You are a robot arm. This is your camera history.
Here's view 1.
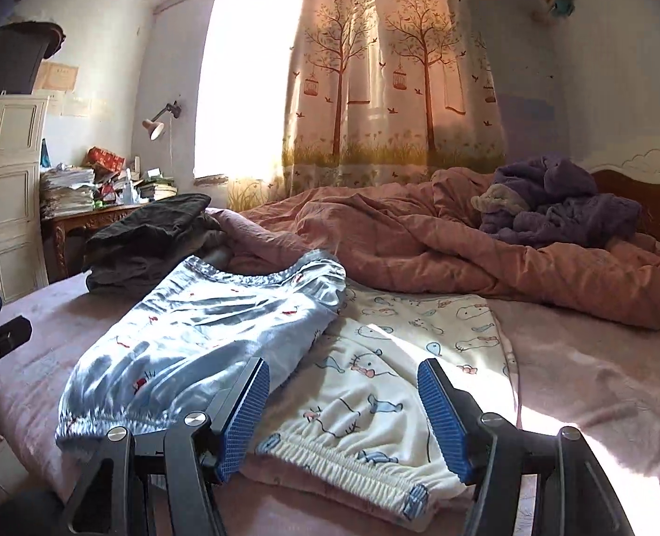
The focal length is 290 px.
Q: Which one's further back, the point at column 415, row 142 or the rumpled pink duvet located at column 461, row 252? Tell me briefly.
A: The point at column 415, row 142 lies farther out.
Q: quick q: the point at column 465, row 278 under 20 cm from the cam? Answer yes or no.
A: No
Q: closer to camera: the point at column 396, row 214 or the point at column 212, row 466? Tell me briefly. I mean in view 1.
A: The nearer one is the point at column 212, row 466.
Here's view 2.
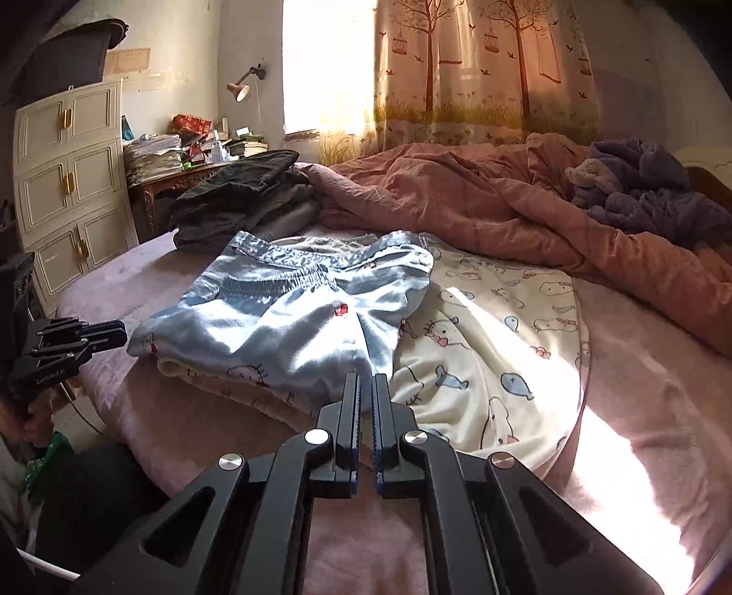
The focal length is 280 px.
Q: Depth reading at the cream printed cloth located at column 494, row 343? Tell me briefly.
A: The depth is 22.5 cm.
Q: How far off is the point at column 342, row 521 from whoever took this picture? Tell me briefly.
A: The depth is 11.9 cm.
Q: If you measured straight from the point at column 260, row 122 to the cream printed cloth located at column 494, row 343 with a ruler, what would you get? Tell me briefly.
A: It's about 197.6 cm.
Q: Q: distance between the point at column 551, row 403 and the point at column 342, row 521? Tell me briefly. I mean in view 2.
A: It's about 15.7 cm.
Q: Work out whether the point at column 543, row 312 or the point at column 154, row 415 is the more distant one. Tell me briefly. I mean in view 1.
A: It would be the point at column 543, row 312.
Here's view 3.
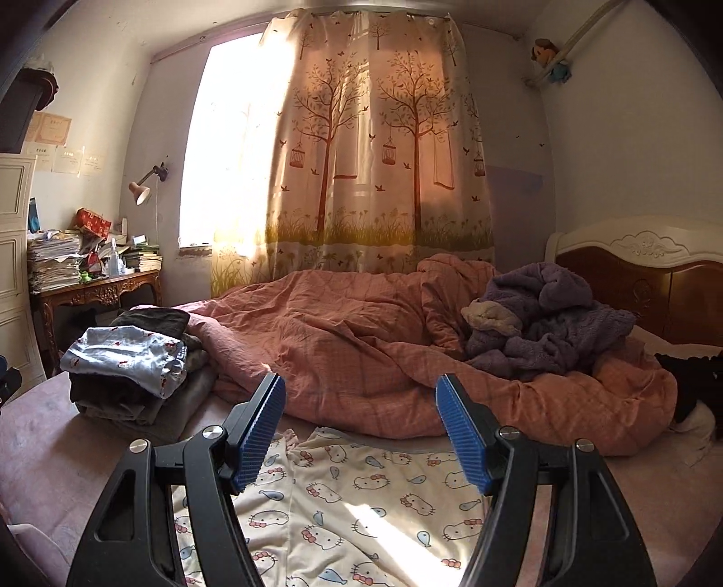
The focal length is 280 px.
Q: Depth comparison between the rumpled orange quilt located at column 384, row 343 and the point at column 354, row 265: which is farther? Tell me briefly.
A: Farther: the point at column 354, row 265
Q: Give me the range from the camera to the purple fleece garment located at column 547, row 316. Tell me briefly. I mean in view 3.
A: It's about 56.8 cm away.
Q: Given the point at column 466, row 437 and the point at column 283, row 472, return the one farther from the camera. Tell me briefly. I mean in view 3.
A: The point at column 283, row 472 is the farther one.
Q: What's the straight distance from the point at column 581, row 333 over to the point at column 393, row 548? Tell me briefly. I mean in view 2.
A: The distance is about 25.6 cm.
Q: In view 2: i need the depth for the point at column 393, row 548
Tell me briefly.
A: Around 10.4 cm.
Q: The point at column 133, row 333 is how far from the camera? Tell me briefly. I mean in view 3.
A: It's about 42.2 cm away.
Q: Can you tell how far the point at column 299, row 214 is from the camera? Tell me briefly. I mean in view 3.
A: About 134.6 cm from the camera.
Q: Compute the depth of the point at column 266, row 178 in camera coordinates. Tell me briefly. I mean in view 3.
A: The depth is 126.3 cm.
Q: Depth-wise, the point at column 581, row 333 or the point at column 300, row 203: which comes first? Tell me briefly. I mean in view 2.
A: I'd say the point at column 581, row 333.
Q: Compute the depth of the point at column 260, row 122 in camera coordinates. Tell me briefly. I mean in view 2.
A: Roughly 149.1 cm from the viewpoint.
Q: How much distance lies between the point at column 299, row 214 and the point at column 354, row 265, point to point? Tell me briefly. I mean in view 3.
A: Best guess: 39.0 cm.
